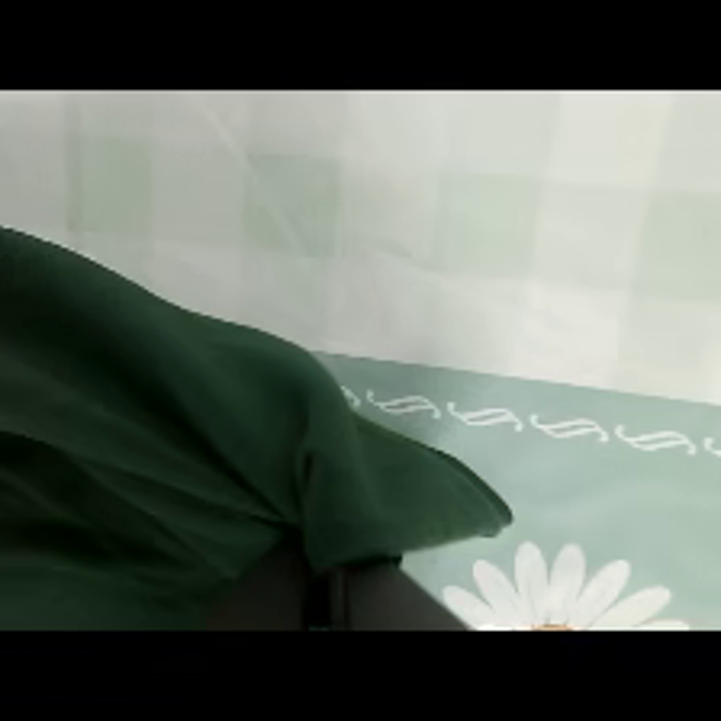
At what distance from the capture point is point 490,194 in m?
0.31

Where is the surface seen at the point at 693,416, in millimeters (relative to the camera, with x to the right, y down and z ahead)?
(167, 7, 324)

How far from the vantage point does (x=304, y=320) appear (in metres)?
0.34

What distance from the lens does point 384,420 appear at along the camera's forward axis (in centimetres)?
34.7

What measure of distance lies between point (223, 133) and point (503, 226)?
126mm

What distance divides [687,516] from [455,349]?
131 mm

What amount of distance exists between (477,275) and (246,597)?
0.22 m

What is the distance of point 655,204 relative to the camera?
300mm

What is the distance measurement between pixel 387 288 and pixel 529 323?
0.209ft

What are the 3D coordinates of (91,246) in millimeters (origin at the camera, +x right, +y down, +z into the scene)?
(-103, -72, 343)

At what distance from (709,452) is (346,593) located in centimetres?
24.1

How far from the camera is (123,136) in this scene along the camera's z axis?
1.067 ft

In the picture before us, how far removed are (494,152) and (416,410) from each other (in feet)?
0.38

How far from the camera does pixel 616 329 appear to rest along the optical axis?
318 mm

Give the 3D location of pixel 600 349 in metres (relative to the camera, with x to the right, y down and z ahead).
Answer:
(0.125, -0.022, 0.321)

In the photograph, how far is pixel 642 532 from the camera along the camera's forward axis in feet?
1.13

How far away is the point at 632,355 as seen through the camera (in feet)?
1.05

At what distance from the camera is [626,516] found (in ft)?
1.12
